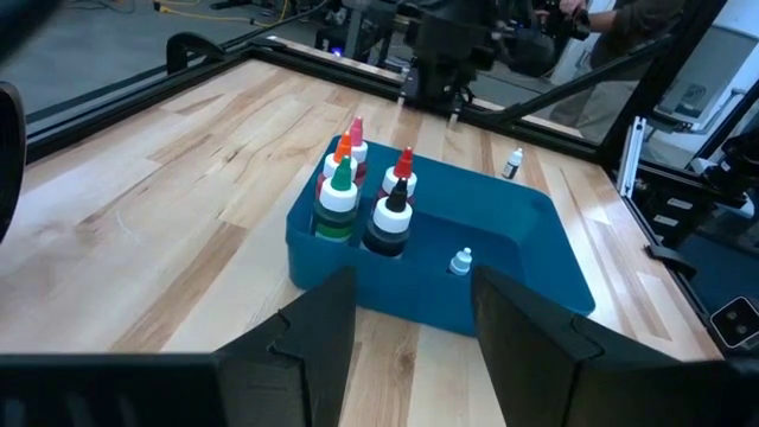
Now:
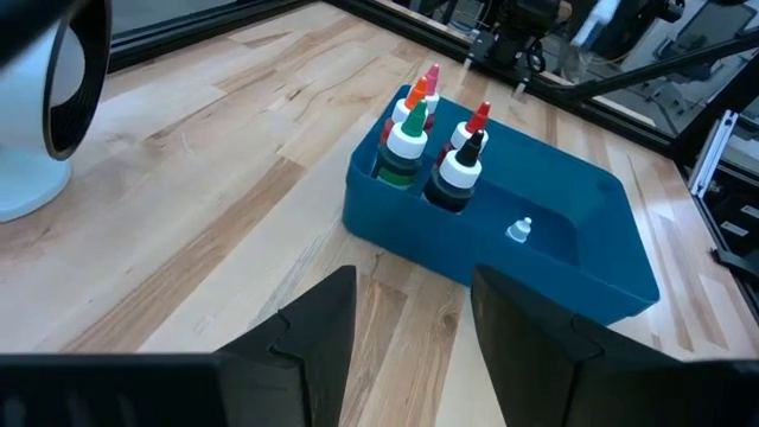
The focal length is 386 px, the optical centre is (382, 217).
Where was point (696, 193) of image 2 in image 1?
[625, 194]
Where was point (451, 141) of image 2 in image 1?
[383, 187]
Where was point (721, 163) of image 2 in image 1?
[642, 162]
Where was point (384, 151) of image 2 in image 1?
[318, 207]
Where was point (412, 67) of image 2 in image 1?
[347, 112]
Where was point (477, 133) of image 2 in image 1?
[401, 180]
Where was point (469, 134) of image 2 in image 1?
[395, 180]
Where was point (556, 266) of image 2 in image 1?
hidden
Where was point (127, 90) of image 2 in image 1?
[54, 177]
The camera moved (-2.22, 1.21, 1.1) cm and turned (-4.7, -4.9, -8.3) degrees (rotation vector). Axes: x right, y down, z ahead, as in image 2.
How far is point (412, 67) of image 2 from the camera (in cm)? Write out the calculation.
In image 1: (347, 112)
Lens distortion: small
With the camera's turn undone = (347, 112) rotated by (4.7, 4.9, 8.3) degrees = (398, 76)
Shift in x = 398 − 412 = -14 px
Pixels from centre = 398 − 382 = 16 px
Depth = (focal length × move right − pixels from centre × move ahead) ÷ shift = (386 × (-2.22) − 16 × 1.1) ÷ (-14) = (-856.92 − 17.6) ÷ (-14) = -874.52 ÷ (-14) = 62.5 cm
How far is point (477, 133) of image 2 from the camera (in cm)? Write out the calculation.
In image 1: (401, 180)
Lens distortion: small
With the camera's turn undone = (401, 180) rotated by (4.7, 4.9, 8.3) degrees = (442, 153)
Shift in x = 442 − 477 = -35 px
Pixels from centre = 442 − 382 = 60 px
Depth = (focal length × move right − pixels from centre × move ahead) ÷ shift = (386 × (-2.22) − 60 × 1.1) ÷ (-35) = (-856.92 − 66) ÷ (-35) = -922.92 ÷ (-35) = 26.4 cm
